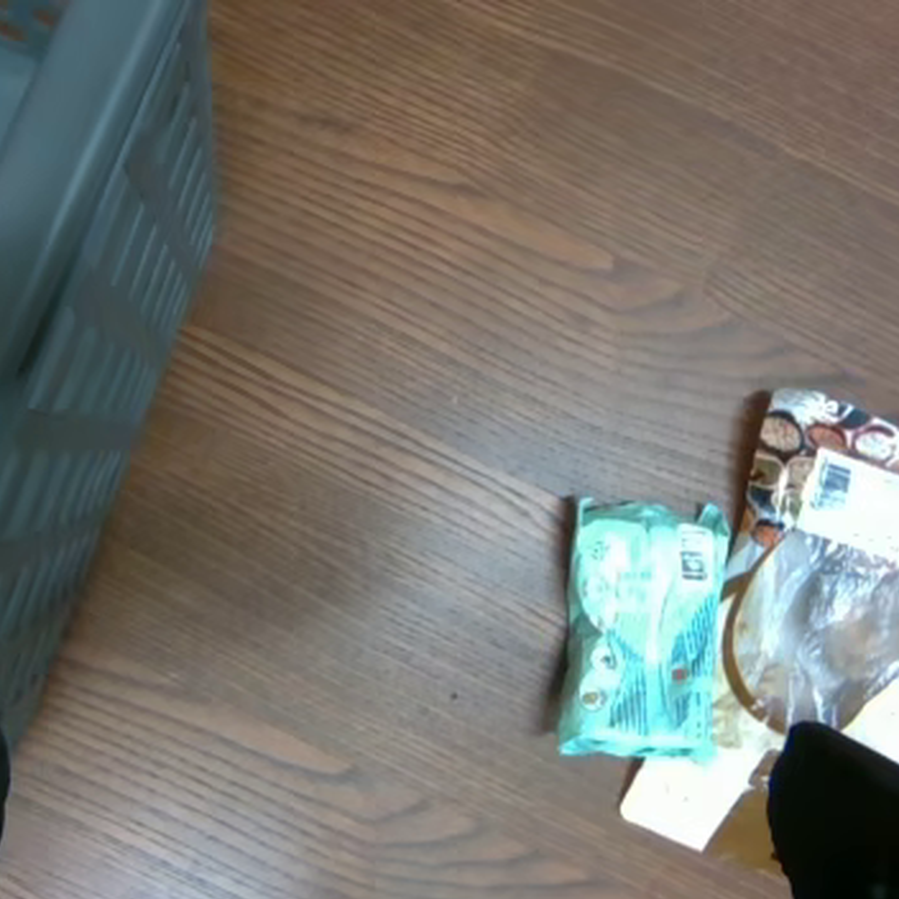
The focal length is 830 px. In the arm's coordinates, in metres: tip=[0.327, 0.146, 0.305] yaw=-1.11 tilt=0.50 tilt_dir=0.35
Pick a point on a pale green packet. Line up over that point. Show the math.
Pale green packet: pixel (644, 565)
Going straight down, the gripper lands at: (338, 555)
Gap right in the image: about 0.143 m
Gap up in the image: about -0.002 m
Image right, in the arm's axes = (cos(yaw), sin(yaw)) = (cos(-1.11), sin(-1.11)) = (0.445, -0.896)
Image up, in the arm's axes = (-sin(yaw), cos(yaw)) = (0.896, 0.445)
Move = gap right * image right + gap up * image up = 0.143 * (0.445, -0.896) + (-0.002) * (0.896, 0.445) = (0.062, -0.129) m
Goal = tip + move = (0.327, 0.146) + (0.062, -0.129) = (0.389, 0.017) m
Distance to move = sqrt(0.062^2 + (-0.129)^2) = 0.143 m
Lined up to begin with (within 0.02 m)? 0.143 >= 0.02, so no
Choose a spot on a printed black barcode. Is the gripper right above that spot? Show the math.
Printed black barcode: pixel (838, 476)
Going straight down, the gripper lands at: (338, 555)
Gap right in the image: about 0.245 m
Gap up in the image: about 0.041 m
Image right, in the arm's axes = (cos(yaw), sin(yaw)) = (cos(-1.11), sin(-1.11)) = (0.445, -0.896)
Image up, in the arm's axes = (-sin(yaw), cos(yaw)) = (0.896, 0.445)
Move = gap right * image right + gap up * image up = 0.245 * (0.445, -0.896) + 0.041 * (0.896, 0.445) = (0.146, -0.201) m
Goal = tip + move = (0.327, 0.146) + (0.146, -0.201) = (0.473, -0.055) m
Distance to move = sqrt(0.146^2 + (-0.201)^2) = 0.248 m
Lined up (within 0.02 m)? 0.248 >= 0.02, so no
